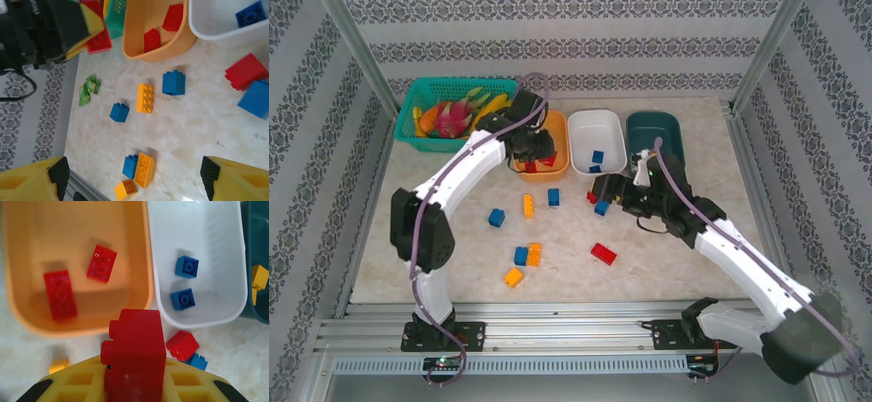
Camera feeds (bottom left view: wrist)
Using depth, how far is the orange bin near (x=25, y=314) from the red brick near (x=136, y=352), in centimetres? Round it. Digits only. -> 17
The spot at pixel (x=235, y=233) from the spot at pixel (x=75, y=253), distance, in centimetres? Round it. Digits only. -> 26
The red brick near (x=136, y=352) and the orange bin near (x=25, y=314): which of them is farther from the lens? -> orange bin
